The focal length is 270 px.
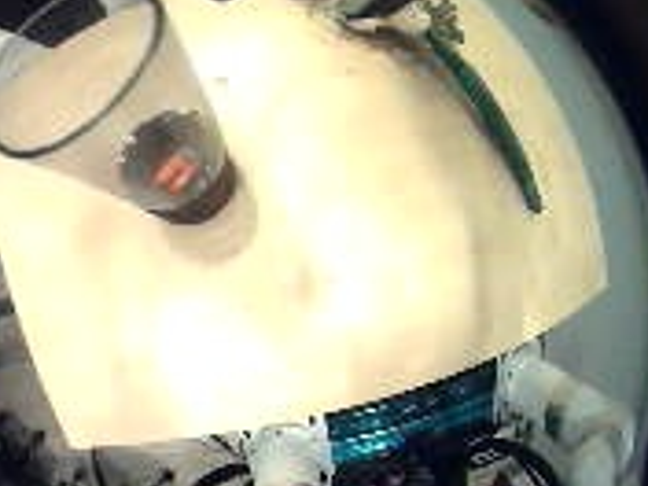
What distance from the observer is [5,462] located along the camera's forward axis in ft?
1.670

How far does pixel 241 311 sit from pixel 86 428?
0.339 metres

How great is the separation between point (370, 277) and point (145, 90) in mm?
316

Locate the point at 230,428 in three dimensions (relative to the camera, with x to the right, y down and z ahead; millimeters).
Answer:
(-109, 255, 312)

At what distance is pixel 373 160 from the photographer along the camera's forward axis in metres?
0.386

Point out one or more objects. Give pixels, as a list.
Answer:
- vase (112, 101)
- bouquet stem (480, 93)

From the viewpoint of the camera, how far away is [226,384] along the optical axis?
1.040ft

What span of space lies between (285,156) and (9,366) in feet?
5.564

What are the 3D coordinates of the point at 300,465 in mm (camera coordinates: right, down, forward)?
(-2, 281, 296)

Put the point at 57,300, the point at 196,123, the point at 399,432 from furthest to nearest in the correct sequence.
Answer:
1. the point at 399,432
2. the point at 57,300
3. the point at 196,123

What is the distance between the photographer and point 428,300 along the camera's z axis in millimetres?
386

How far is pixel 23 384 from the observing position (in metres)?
0.685

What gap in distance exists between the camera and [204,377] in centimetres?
31.1

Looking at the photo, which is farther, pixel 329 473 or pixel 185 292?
pixel 329 473

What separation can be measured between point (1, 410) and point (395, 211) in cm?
206.9

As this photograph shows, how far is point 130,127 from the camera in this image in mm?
111

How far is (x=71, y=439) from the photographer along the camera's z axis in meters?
0.241

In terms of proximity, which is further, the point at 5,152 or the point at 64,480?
the point at 64,480
